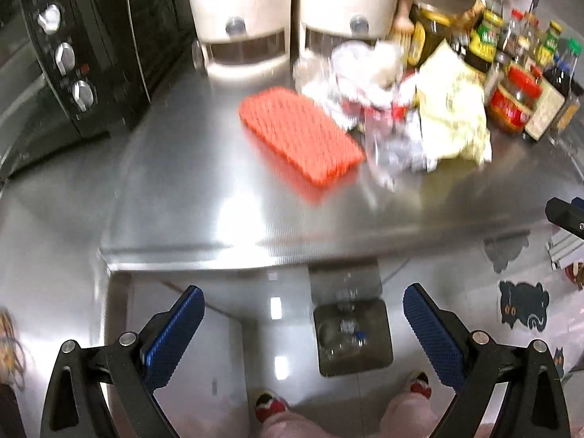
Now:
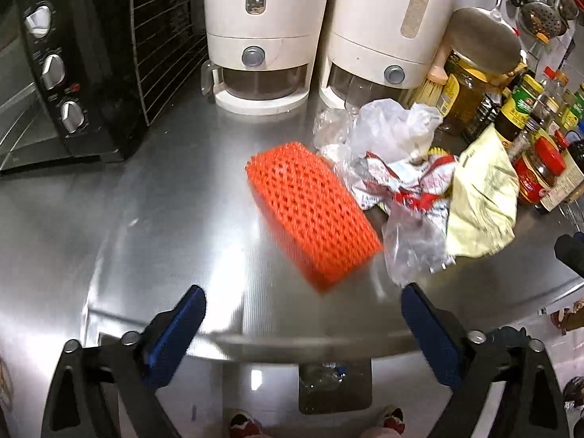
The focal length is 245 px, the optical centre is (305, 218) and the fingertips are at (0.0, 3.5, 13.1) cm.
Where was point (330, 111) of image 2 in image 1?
[306, 60]
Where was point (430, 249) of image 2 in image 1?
[408, 151]
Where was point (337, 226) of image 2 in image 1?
[321, 141]
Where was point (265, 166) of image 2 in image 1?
[254, 106]
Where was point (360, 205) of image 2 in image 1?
[339, 126]
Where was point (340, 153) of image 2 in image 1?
[318, 89]
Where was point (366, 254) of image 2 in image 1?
[351, 160]
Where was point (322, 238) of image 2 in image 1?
[309, 150]
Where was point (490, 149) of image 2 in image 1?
[447, 61]
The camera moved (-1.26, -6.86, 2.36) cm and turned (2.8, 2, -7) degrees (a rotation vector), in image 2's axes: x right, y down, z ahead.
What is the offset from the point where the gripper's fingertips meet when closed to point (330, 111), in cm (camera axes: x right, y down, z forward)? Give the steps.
In image 1: (306, 60)
Lens distortion: too large to triangulate
Estimated depth ≈ 24.7 cm
Right of the camera ≈ 2.7 cm
Down from the camera ≈ -11.6 cm
From the fingertips = (right, down, depth) − fingertips = (2.7, -11.6, 24.7) − (0.0, 3.5, 13.1) = (2.7, -15.1, 11.6) cm
Is that point where the fingertips would close? no
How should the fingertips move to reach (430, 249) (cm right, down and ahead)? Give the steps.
In image 1: (408, 151)
Lens distortion: too large to triangulate
Estimated depth ≈ 20.0 cm
Right of the camera ≈ 11.3 cm
Down from the camera ≈ 2.8 cm
From the fingertips = (right, down, depth) − fingertips = (11.3, 2.8, 20.0) − (0.0, 3.5, 13.1) = (11.3, -0.7, 6.9) cm
Is that point where the fingertips would close? no
